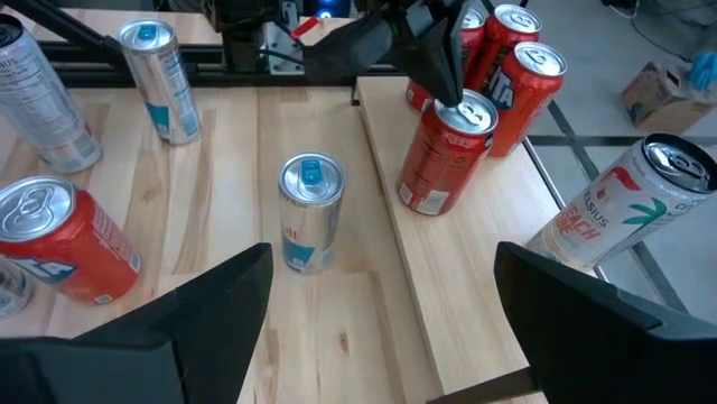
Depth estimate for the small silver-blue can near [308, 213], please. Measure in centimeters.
Estimated at 28.0 centimeters.
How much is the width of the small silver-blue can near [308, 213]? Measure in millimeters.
The small silver-blue can near [308, 213]: about 49 millimeters.
